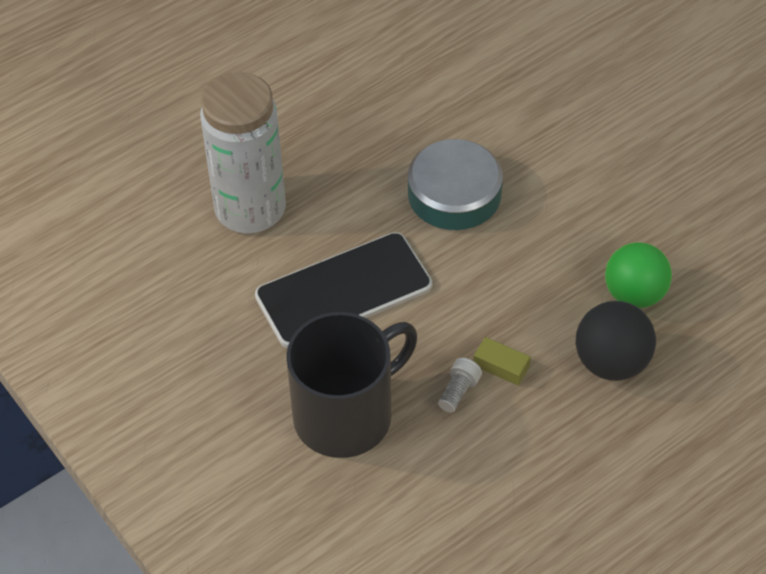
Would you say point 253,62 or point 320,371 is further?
point 253,62

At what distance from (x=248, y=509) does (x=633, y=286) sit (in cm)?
37.3

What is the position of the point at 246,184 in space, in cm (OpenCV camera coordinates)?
(-11.8, -8.8, 150.6)

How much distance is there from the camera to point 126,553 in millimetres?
2423

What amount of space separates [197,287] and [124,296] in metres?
0.064

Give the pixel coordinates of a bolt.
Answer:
(459, 383)

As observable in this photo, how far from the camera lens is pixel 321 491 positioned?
1.414 m

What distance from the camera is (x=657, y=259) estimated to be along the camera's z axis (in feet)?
4.853

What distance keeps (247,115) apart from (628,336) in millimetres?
363

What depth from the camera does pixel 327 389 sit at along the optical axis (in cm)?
146.6

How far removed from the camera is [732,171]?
1603 millimetres

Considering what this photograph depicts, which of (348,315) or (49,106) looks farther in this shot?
(49,106)

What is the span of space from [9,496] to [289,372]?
3.923ft

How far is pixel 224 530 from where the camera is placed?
139.5cm

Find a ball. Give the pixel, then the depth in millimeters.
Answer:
(615, 340), 1423 millimeters

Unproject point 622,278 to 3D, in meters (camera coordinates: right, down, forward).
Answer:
(0.203, -0.007, 1.478)

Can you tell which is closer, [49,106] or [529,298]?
[529,298]

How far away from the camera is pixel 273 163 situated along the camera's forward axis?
59.29 inches

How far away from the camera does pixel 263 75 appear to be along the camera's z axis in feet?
5.516
